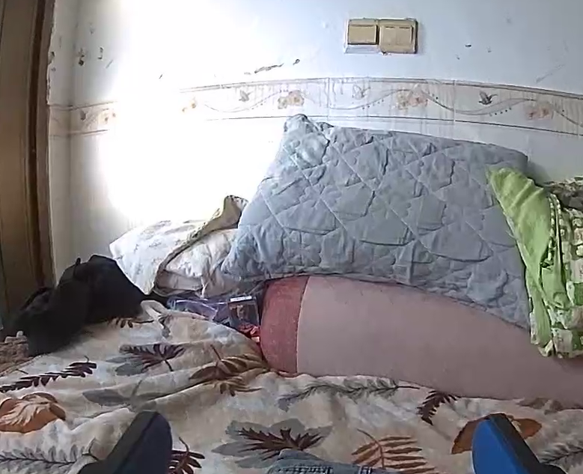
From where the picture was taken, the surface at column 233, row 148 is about 119 centimetres away.
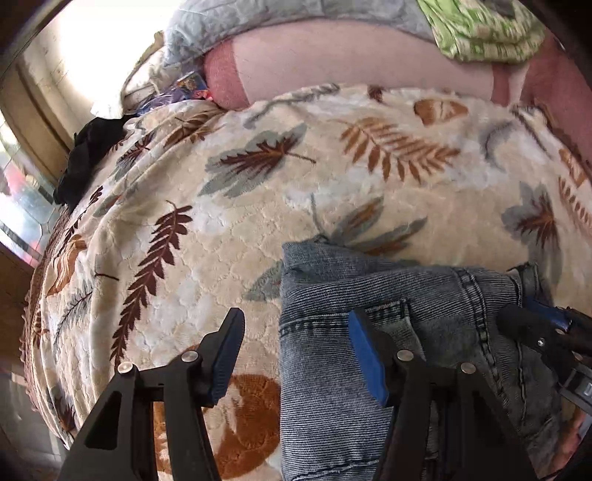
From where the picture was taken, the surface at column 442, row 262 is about 17 centimetres away.
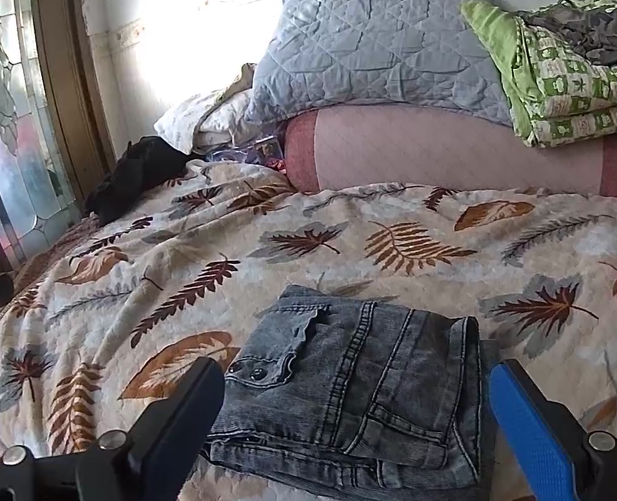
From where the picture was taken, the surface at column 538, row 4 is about 70 centimetres away.
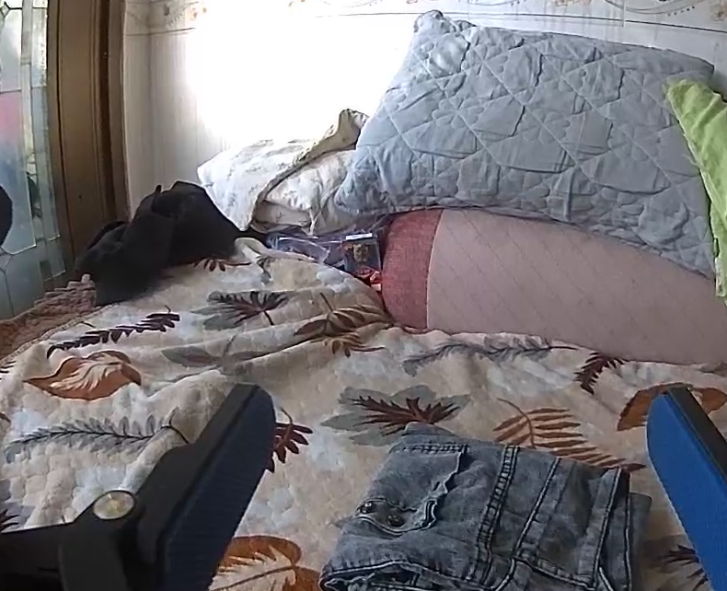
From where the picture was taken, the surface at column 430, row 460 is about 49 centimetres away.
